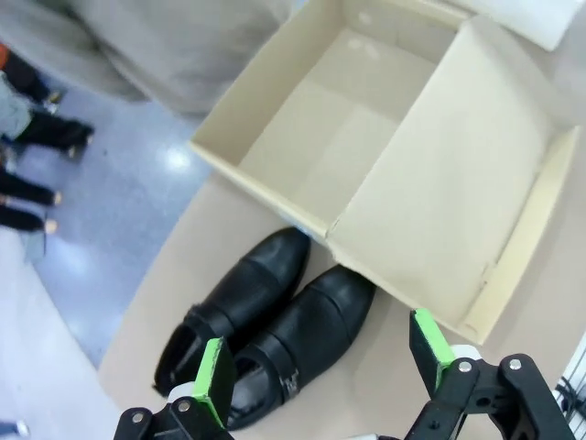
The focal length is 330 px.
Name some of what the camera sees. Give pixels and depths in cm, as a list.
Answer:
- shoes (266,331): 36.1 cm
- open box (320,137): 46.5 cm

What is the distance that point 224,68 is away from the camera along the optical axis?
1.634 ft

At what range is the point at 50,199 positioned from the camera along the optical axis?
1.779 m

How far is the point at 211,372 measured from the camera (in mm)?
105

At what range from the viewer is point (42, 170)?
6.517 feet

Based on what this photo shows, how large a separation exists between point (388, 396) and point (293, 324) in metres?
0.157

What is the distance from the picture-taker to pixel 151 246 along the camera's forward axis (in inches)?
60.90

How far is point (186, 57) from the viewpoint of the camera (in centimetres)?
44.0

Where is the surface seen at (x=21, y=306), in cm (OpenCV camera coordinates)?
(-200.5, 49.5, 174.1)

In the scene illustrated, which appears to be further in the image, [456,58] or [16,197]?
[16,197]

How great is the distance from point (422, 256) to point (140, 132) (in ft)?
6.099

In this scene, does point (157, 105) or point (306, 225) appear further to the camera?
point (157, 105)

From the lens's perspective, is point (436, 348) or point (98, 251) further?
point (98, 251)

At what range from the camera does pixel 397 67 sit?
0.456 m

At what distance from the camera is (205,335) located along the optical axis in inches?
13.85

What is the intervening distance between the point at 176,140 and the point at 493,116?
1622mm

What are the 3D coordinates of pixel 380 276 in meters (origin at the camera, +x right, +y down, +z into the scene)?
(0.082, 0.039, 0.329)

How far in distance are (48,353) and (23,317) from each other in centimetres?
42.5
